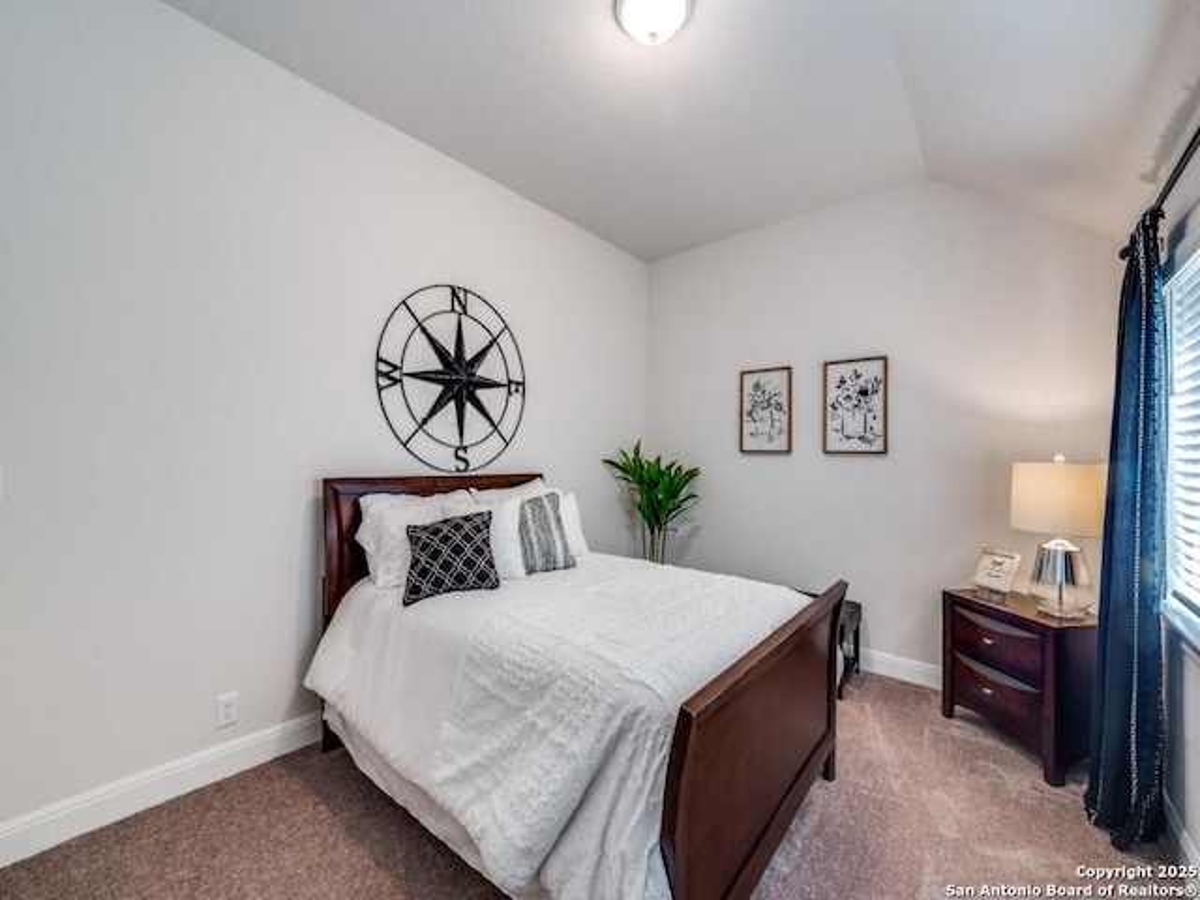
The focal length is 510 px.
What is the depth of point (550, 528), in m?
2.45
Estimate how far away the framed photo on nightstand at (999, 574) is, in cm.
244.1
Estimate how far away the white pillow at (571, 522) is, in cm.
272.5
